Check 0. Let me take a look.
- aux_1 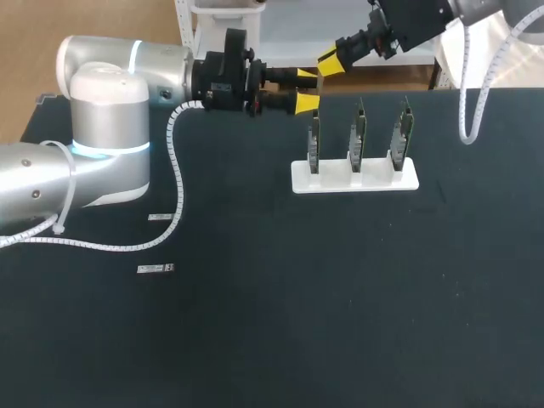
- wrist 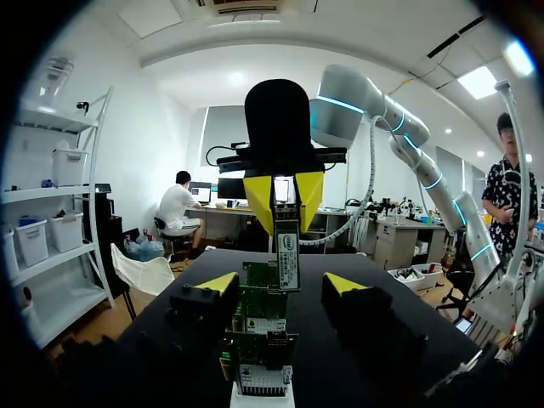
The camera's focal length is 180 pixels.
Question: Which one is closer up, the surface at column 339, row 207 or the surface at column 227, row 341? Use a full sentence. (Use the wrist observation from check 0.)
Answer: For the surface at column 339, row 207 versus the surface at column 227, row 341, closer to the camera is the surface at column 227, row 341.

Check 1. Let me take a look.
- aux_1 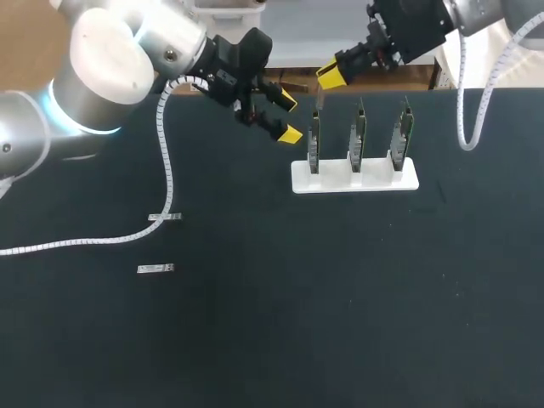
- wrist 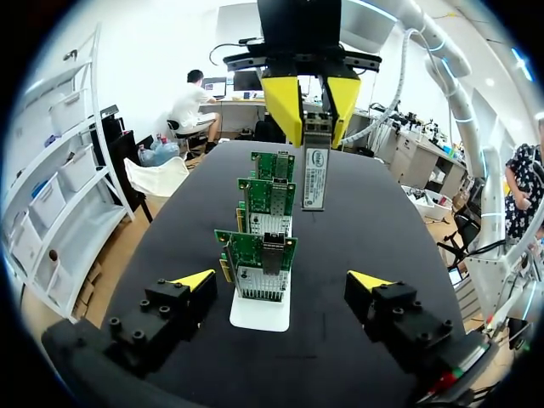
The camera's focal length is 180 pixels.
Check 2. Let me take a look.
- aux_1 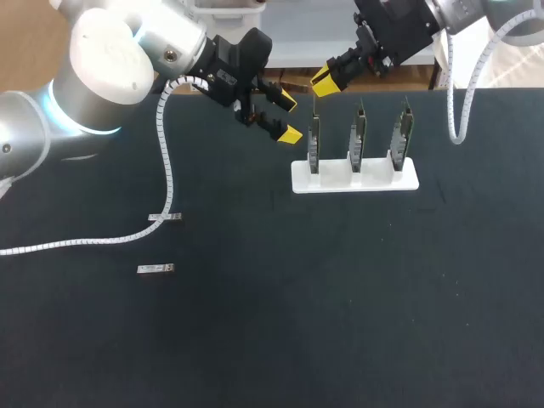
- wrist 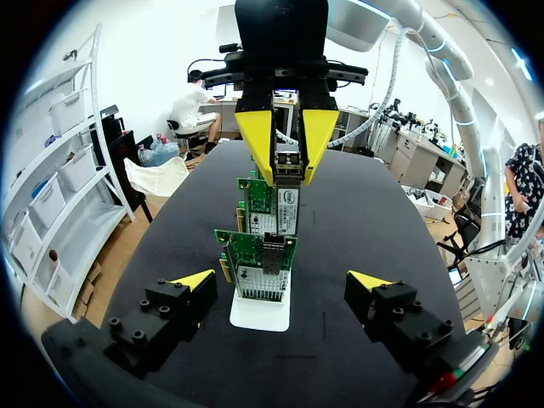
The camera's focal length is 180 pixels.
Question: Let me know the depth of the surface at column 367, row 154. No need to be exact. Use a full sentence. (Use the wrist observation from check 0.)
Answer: The surface at column 367, row 154 has a depth from the camera of 2.9 m.

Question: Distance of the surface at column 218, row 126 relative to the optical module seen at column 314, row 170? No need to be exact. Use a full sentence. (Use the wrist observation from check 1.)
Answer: Measured point to point, the optical module seen at column 314, row 170 and the surface at column 218, row 126 are 2.5 m apart.

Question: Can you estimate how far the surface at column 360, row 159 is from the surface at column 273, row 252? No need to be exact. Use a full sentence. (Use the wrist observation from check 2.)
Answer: A straight line from the surface at column 273, row 252 to the surface at column 360, row 159 would be 0.7 m long.

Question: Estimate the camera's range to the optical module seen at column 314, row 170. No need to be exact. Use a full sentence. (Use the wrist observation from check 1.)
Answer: By my estimate, the optical module seen at column 314, row 170 is 0.1 m from the camera.

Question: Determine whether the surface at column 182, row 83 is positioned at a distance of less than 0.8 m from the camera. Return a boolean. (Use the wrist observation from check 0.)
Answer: false

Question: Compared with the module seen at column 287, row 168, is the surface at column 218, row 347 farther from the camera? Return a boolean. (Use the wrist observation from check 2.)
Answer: true

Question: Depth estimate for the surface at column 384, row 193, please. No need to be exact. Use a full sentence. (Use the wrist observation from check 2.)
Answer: The surface at column 384, row 193 has a depth from the camera of 0.5 m.

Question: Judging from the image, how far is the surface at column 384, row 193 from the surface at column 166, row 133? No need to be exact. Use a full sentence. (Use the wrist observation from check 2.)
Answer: The actual distance between the surface at column 384, row 193 and the surface at column 166, row 133 is close to 2.8 m.

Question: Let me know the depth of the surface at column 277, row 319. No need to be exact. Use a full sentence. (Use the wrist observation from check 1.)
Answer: The camera sees the surface at column 277, row 319 at a depth of 0.2 m.

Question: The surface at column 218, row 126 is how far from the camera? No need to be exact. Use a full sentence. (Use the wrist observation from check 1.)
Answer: The distance between the lens and the surface at column 218, row 126 is 2.2 m.

